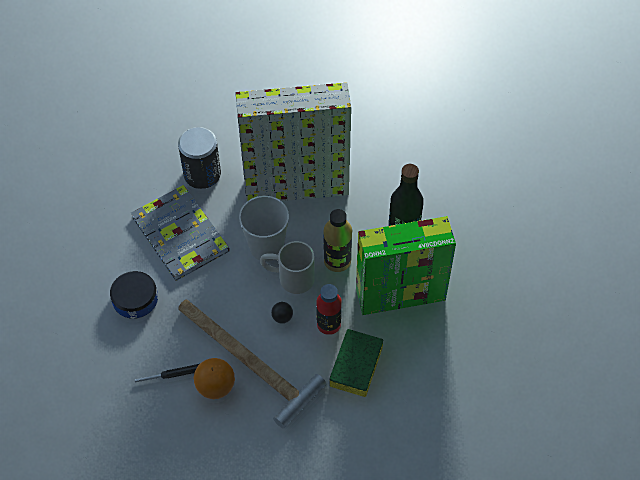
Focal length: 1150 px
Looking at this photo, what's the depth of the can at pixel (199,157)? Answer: Close to 2.17 m.
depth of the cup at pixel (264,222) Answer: Its depth is about 2.18 m.
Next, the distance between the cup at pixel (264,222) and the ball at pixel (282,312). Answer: approx 0.20 m
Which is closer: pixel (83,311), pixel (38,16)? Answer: Pixel (83,311) is closest.
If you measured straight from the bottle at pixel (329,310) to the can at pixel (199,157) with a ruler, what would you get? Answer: ~0.40 m
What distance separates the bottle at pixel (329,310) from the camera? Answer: 2.02 m or so.
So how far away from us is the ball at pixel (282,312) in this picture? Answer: Estimated at 2.07 m.
